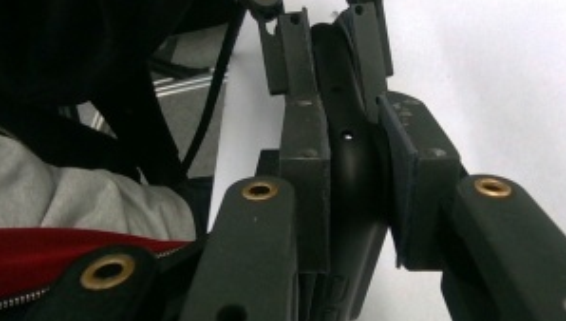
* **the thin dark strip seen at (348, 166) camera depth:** 3.6 in.
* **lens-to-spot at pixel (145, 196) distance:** 15.1 in.
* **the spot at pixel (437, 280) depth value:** 8.8 in.
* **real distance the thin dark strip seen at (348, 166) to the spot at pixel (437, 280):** 6.5 in.
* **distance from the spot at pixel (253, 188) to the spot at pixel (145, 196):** 12.9 in.
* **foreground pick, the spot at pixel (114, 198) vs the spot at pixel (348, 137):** The spot at pixel (348, 137).
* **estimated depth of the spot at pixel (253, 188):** 3.1 in.
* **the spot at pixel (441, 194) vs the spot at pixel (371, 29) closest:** The spot at pixel (441, 194).
